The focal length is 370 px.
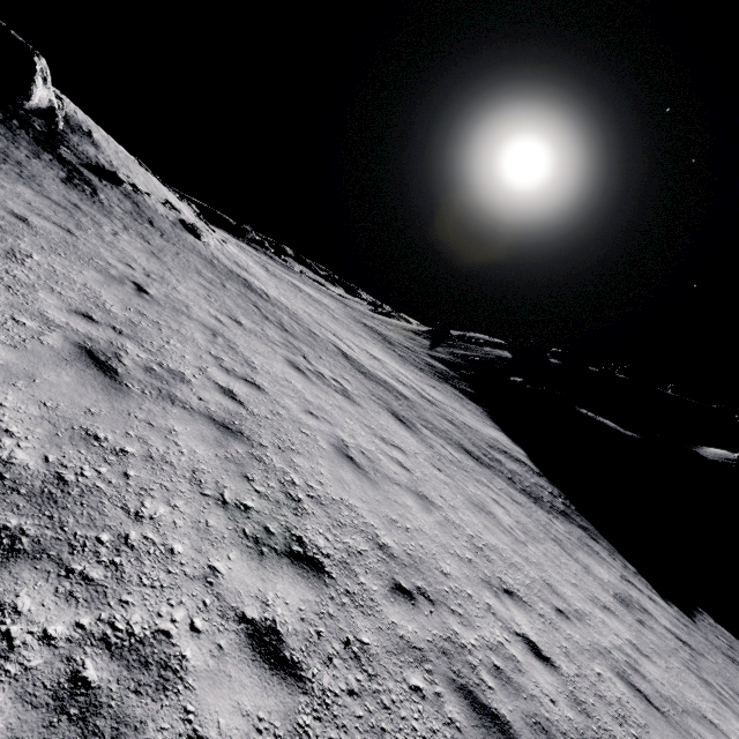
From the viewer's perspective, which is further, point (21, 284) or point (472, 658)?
point (21, 284)

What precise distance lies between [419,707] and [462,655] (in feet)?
3.65

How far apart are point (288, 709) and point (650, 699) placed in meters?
6.64

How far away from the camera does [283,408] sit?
7.13 metres

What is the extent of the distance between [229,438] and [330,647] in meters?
2.84

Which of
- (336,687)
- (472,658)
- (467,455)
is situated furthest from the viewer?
(467,455)

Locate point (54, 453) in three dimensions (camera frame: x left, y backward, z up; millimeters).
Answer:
(2694, -3164, -717)

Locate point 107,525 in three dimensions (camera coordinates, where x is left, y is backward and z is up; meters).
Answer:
(2.04, -2.88, -1.22)

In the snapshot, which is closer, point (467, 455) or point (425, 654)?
point (425, 654)

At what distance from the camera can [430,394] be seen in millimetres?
23828

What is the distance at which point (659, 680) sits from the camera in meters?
6.63

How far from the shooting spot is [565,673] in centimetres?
500

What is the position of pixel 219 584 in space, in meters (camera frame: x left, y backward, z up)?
(1.23, -3.03, -1.77)

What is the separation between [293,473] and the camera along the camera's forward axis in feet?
17.2

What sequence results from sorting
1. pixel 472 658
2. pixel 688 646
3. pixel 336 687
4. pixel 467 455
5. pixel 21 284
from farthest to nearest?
1. pixel 467 455
2. pixel 688 646
3. pixel 21 284
4. pixel 472 658
5. pixel 336 687

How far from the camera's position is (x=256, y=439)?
546 centimetres

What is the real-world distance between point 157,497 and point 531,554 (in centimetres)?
819

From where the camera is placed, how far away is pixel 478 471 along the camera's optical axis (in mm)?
12922

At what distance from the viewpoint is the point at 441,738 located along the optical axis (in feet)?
9.97

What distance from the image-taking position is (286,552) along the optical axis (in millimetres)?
3812

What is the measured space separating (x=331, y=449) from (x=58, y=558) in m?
4.55

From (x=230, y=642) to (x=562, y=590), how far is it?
7.53 meters

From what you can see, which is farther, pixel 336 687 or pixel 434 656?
pixel 434 656
